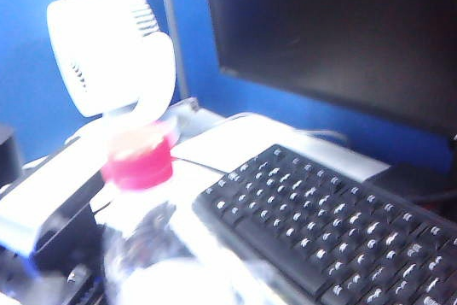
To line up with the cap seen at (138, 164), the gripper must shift left.
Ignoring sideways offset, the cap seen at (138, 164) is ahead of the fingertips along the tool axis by 69 mm.
